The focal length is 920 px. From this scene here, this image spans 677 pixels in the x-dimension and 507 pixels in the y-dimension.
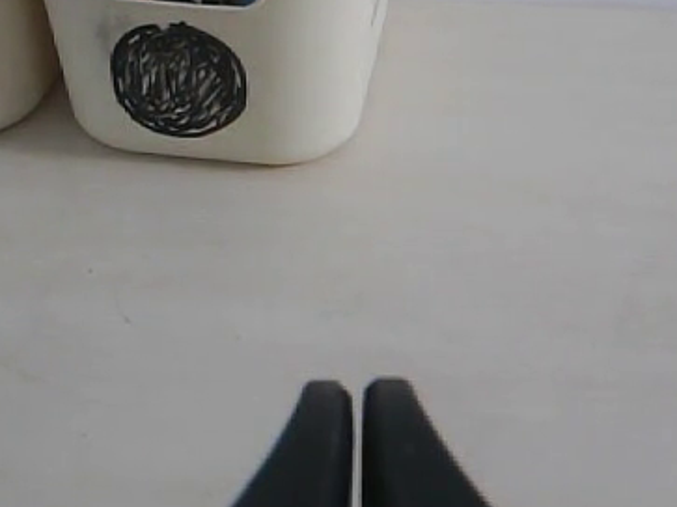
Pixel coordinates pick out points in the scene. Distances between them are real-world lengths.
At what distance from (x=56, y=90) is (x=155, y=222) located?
147mm

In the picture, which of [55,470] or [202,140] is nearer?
[55,470]

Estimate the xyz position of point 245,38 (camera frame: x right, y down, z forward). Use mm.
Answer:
(-44, -101, 426)

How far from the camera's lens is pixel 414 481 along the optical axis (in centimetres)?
9.0

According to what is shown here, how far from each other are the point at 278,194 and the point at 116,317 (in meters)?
0.11

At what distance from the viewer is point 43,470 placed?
0.33 m

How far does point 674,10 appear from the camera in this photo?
2.110ft

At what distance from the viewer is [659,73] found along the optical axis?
1.876 feet

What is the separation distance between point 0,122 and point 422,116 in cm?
23.2

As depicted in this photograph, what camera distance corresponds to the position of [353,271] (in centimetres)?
41.9

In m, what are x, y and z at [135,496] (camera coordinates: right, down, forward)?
(-0.069, 0.083, 0.325)

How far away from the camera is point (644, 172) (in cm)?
48.3

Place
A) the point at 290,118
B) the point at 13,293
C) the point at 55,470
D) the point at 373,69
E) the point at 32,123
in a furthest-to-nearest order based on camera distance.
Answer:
the point at 373,69, the point at 32,123, the point at 290,118, the point at 13,293, the point at 55,470

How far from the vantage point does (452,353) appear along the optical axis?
0.38m

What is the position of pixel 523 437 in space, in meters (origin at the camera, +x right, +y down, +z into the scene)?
(0.069, 0.068, 0.345)

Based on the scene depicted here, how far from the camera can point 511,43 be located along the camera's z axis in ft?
1.98

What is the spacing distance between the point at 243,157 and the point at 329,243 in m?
0.08

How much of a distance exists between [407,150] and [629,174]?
4.68 inches

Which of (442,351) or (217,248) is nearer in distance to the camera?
(442,351)

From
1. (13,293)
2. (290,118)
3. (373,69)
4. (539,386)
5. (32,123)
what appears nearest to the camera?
(539,386)

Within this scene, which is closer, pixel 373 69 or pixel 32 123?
pixel 32 123

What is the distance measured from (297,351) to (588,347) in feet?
0.40

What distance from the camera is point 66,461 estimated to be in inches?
13.25
